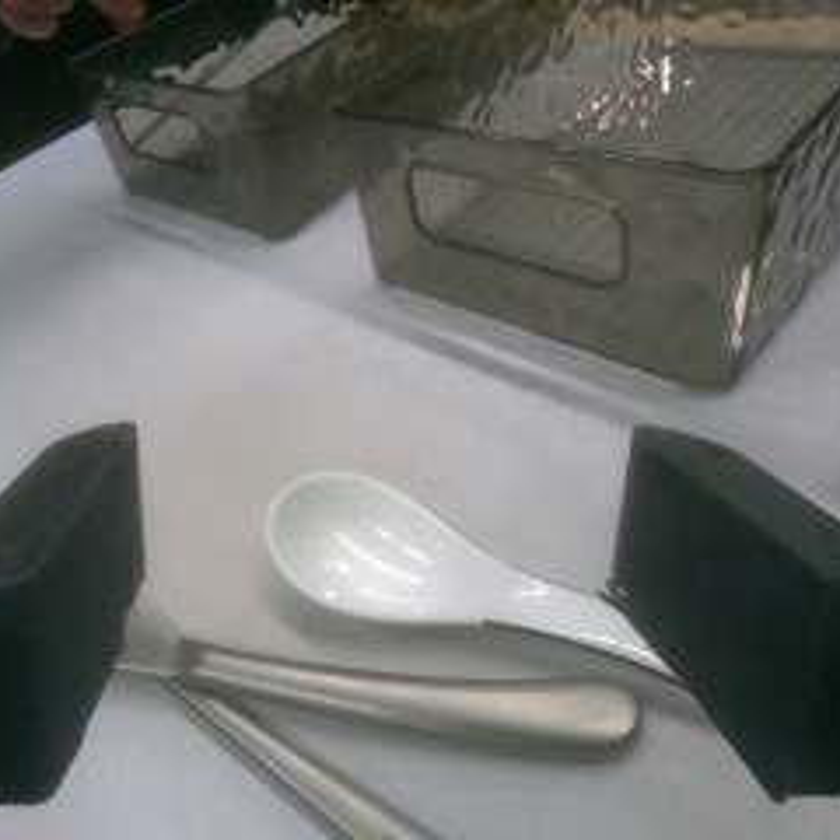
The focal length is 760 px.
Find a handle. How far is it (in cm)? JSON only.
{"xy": [572, 719], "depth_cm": 17.3}
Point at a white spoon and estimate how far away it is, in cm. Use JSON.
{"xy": [369, 554], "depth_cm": 21.1}
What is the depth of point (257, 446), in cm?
27.4
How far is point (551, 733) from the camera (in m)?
0.172
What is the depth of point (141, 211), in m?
0.437
